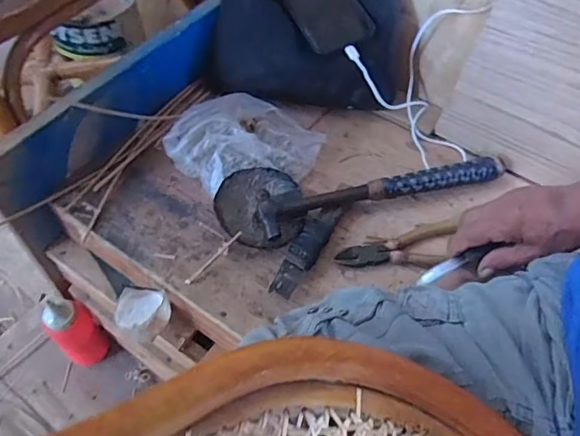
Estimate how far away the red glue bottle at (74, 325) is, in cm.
63.5
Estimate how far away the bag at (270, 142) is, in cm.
55.0
